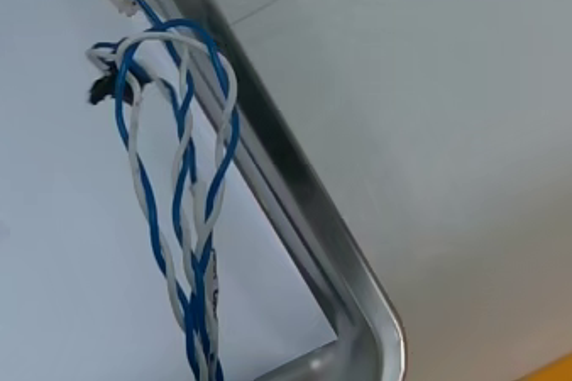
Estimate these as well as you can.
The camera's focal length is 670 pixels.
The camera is 25.3 centimeters above the tabletop.
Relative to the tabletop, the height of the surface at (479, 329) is 0.0 centimeters.
